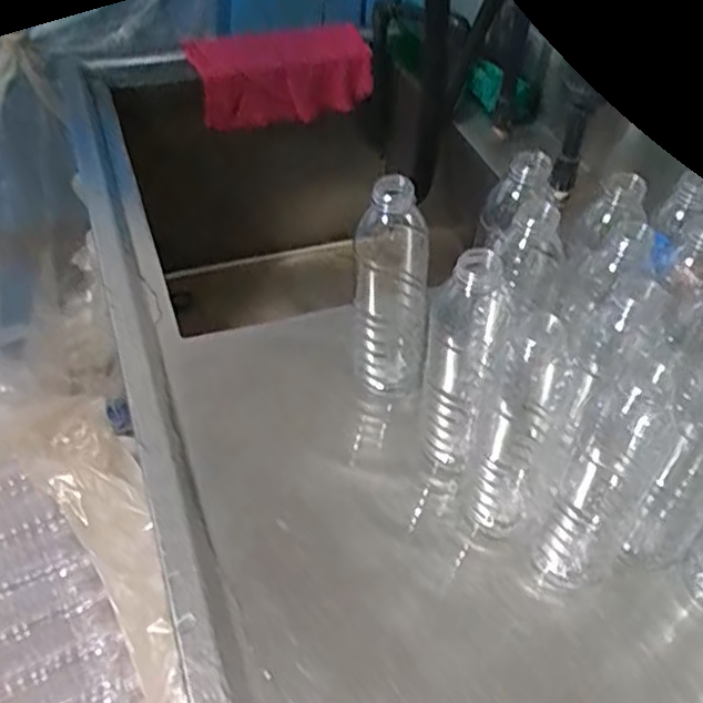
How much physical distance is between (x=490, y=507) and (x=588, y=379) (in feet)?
0.413

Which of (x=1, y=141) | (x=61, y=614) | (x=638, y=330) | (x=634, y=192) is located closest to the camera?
(x=638, y=330)

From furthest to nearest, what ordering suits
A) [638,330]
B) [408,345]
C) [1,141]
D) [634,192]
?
[1,141] → [408,345] → [634,192] → [638,330]

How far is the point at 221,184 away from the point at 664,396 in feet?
2.687

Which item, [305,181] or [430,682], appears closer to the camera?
[430,682]

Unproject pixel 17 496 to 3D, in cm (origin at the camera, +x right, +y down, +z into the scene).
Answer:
(-44.2, 19.1, 98.5)

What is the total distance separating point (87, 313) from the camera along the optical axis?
60.12 inches

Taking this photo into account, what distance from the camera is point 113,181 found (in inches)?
34.90

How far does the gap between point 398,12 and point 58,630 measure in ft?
3.087

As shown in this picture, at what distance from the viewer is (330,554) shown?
57.3 centimetres

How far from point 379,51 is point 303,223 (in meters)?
0.311

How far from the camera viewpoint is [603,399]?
1.698 ft

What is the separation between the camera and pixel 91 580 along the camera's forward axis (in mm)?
1006

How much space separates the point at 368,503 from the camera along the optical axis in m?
0.617

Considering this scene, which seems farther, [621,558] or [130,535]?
[130,535]

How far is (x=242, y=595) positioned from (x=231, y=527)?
0.194 ft

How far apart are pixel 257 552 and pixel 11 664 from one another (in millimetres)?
575

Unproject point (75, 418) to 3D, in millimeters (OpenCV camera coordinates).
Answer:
(-354, 86, 957)

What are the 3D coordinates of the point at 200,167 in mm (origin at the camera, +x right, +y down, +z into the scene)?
(-221, -267, 1085)

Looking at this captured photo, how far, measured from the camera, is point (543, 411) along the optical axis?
0.520 m

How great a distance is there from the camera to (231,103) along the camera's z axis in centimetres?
107.9

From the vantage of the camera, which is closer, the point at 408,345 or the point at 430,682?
the point at 430,682

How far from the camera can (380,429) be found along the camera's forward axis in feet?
2.434
